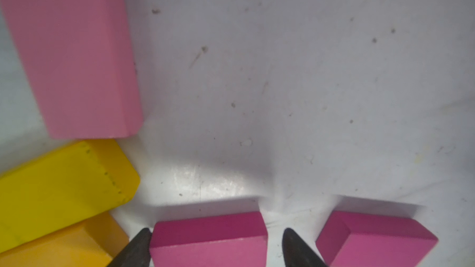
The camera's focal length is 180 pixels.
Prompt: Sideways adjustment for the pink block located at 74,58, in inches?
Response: 1.7 to the left

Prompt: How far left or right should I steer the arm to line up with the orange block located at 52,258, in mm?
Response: 81 to the left

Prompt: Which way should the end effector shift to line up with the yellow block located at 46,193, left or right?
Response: left

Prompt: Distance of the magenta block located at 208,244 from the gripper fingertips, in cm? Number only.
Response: 0.9

